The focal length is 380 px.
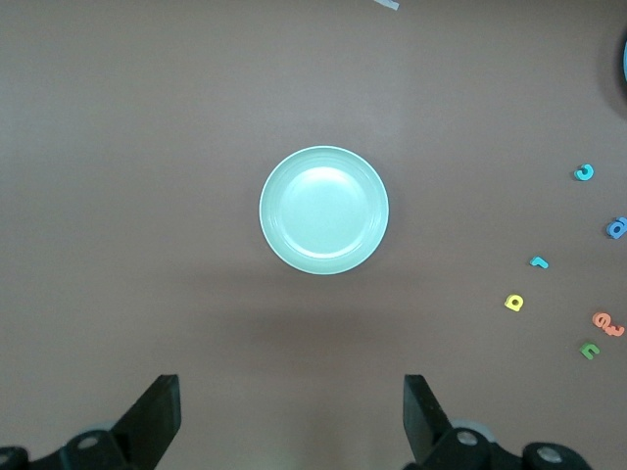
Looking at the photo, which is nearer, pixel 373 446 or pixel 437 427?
pixel 437 427

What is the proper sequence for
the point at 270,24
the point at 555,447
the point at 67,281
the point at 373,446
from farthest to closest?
the point at 373,446 > the point at 67,281 > the point at 270,24 > the point at 555,447

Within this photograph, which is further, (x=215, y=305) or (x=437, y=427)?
(x=215, y=305)

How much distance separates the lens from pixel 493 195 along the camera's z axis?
1.972 ft

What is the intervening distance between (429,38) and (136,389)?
74.4 centimetres

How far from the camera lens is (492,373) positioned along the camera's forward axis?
64.4cm

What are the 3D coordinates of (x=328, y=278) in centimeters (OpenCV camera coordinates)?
(2.0, 6.4, 62.1)

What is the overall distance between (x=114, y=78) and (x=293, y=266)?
0.401 m

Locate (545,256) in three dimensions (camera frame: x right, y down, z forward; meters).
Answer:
(0.373, 0.027, 0.615)

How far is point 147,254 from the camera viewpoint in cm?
61.7

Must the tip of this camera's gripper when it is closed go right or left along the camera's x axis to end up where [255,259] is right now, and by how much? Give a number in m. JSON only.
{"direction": "left", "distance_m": 0.089}

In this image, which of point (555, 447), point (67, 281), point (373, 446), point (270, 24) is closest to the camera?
point (555, 447)

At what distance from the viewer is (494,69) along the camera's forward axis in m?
0.574

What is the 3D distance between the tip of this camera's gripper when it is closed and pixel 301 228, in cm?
44.5

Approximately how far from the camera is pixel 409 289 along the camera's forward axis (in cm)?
62.3

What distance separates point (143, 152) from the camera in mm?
594

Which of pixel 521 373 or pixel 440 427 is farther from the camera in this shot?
pixel 521 373

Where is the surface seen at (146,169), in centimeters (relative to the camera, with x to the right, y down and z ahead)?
(-26.9, -11.0, 59.7)

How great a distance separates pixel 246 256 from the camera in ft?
2.022

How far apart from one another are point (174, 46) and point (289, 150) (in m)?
0.232

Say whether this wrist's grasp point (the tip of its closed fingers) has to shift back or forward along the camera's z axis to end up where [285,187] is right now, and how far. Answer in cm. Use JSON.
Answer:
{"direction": "forward", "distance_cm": 42.5}

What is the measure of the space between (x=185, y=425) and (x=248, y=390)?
0.428 ft

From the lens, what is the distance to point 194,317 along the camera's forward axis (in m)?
0.632

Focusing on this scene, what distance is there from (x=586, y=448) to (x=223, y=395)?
64.3 cm

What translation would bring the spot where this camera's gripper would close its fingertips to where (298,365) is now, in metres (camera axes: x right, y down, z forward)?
(-0.021, 0.152, 0.479)

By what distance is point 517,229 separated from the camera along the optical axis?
0.609m

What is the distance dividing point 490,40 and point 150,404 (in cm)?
65.0
